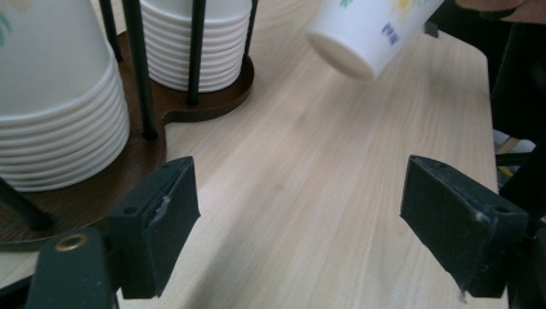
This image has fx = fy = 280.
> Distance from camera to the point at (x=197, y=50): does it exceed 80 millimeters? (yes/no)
Yes.
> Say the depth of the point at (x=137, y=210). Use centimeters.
The depth is 6.4 centimeters.
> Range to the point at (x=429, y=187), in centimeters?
It's 8.1 centimeters away.
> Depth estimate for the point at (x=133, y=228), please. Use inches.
It's 2.5 inches away.
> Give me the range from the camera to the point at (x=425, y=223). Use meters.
About 0.084 meters.
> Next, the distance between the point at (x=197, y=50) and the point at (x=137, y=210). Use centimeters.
~11.4 centimeters
